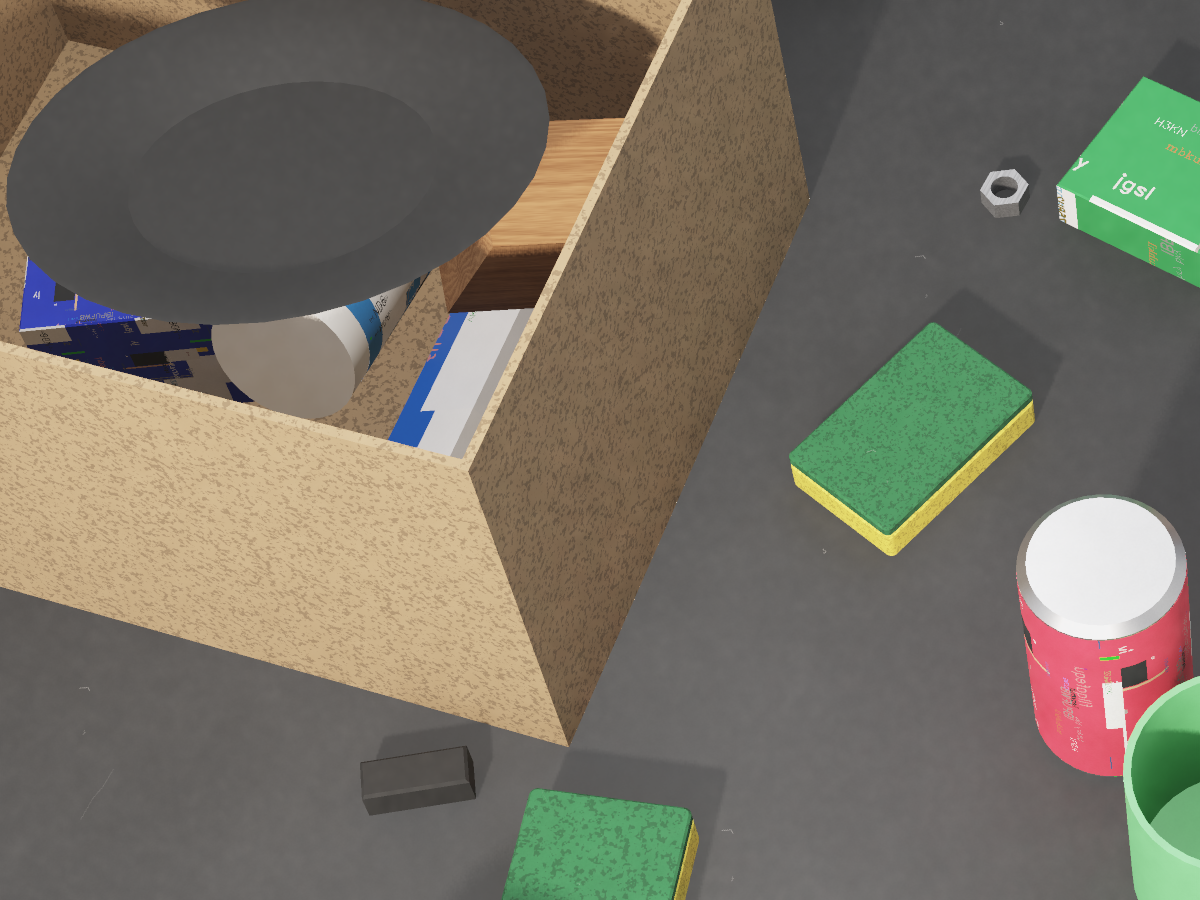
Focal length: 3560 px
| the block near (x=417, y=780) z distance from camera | 1.5 m |
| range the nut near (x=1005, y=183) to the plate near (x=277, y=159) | 0.3 m |
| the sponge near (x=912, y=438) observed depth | 1.5 m |
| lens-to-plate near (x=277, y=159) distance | 1.5 m |
